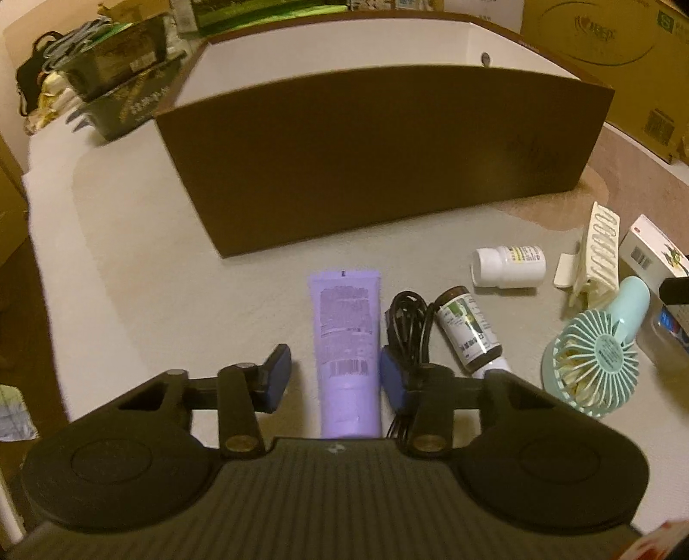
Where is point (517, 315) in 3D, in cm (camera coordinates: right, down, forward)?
(11.8, 2.8, 18.5)

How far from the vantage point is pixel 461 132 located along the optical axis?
0.590 feet

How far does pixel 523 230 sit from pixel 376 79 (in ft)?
0.551

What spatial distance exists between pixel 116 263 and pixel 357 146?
22.4 cm

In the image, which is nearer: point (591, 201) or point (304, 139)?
point (304, 139)

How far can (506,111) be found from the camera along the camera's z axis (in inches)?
6.71

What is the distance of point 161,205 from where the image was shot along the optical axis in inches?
10.80

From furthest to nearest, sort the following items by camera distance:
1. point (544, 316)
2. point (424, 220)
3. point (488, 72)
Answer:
point (424, 220) → point (544, 316) → point (488, 72)

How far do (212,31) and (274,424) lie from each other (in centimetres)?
55.6

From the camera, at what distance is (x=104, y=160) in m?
0.356

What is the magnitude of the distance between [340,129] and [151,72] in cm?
42.4

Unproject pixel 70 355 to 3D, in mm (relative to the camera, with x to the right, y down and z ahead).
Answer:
(-214, 66, 187)

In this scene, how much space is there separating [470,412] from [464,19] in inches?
17.69

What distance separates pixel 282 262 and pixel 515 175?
0.196 m

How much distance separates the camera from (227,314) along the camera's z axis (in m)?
0.201

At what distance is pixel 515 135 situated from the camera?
18.8 centimetres

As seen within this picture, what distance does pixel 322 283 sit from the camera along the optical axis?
20.3 cm

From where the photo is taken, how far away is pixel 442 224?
234 mm

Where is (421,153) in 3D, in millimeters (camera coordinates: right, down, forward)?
(54, -76, 189)

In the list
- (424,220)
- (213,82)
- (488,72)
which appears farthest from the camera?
(213,82)

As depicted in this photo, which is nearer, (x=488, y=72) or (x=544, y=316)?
(x=488, y=72)

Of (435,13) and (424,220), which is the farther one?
(435,13)

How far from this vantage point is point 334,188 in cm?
19.9
